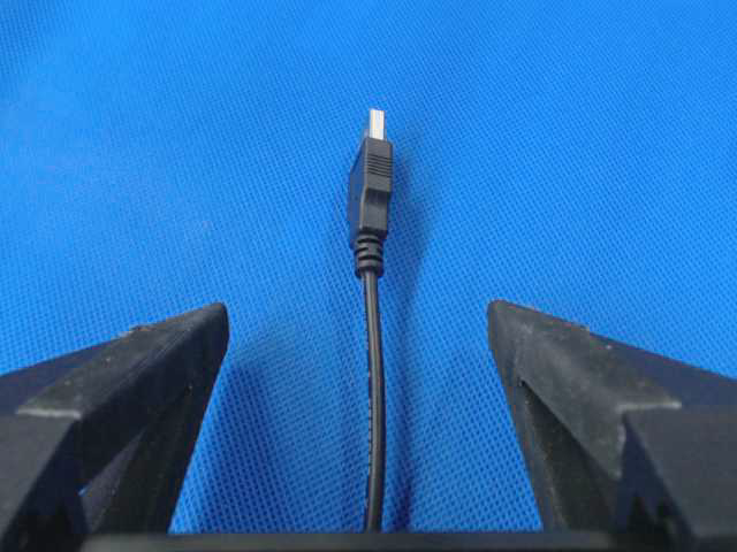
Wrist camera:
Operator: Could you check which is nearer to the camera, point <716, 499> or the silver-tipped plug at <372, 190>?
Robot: It's point <716, 499>.
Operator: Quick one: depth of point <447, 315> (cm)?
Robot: Roughly 18.0 centimetres.
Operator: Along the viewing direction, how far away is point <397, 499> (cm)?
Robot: I'd say 16.1 centimetres.
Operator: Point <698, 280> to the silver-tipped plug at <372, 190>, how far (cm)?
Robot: Somewhere around 8.1 centimetres.
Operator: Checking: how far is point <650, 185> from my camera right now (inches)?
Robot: Roughly 7.7 inches.
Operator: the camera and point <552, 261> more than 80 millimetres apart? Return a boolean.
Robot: True
